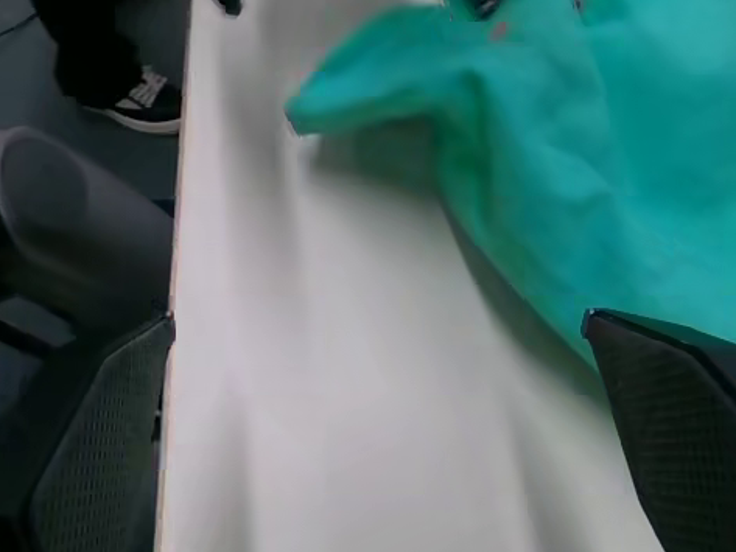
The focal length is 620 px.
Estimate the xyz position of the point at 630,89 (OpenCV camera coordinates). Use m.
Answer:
(0.084, -0.060, 0.204)

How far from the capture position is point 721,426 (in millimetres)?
72

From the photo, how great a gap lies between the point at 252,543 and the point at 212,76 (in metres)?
0.149

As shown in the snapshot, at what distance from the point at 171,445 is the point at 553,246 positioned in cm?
11.1

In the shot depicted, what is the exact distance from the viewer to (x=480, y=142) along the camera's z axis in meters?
0.181

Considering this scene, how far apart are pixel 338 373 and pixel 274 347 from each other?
1.9cm

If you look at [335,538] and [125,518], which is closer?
[125,518]

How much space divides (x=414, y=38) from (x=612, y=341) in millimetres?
124

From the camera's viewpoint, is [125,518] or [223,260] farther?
[223,260]

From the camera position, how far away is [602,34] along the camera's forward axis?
0.215 meters

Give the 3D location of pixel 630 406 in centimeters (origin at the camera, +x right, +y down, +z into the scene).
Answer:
(3.7, 1.9, 9.0)

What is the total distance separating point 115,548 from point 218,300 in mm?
101

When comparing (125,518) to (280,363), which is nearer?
(125,518)

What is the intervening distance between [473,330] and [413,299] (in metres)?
0.019

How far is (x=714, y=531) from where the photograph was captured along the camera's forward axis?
72 mm

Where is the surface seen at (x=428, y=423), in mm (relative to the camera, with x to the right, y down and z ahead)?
(15, 38, 160)

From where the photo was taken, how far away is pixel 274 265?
0.178m

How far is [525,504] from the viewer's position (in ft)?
0.503

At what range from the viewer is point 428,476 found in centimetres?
15.4

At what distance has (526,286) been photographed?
171 millimetres

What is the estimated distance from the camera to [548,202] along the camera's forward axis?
0.170 meters
